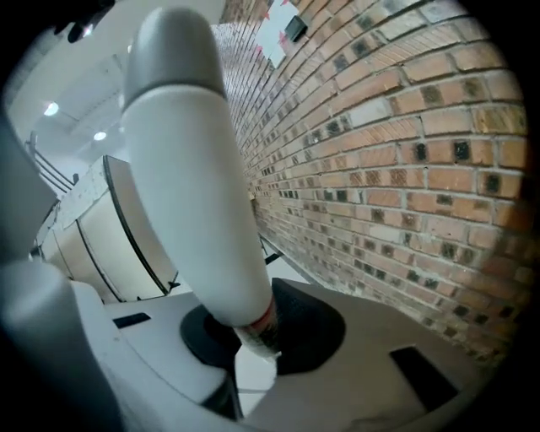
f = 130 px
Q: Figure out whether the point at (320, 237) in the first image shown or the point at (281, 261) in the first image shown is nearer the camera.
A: point at (320, 237) in the first image shown
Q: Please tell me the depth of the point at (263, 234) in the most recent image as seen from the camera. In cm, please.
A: 175.8
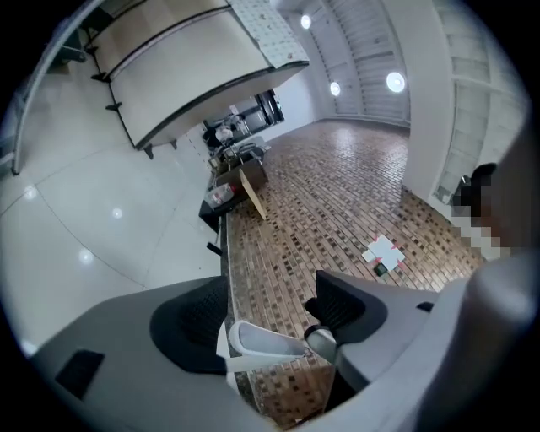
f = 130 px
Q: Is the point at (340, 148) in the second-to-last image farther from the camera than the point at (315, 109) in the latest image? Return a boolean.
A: false
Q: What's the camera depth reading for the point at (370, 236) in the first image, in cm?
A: 37.2
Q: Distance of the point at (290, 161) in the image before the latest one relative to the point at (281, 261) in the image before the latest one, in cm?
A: 105.4
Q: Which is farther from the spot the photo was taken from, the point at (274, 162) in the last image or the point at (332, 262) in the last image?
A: point at (274, 162) in the last image
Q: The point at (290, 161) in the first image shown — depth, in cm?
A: 62.6
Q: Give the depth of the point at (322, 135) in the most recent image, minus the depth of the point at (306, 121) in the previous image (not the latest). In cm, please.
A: 298.5
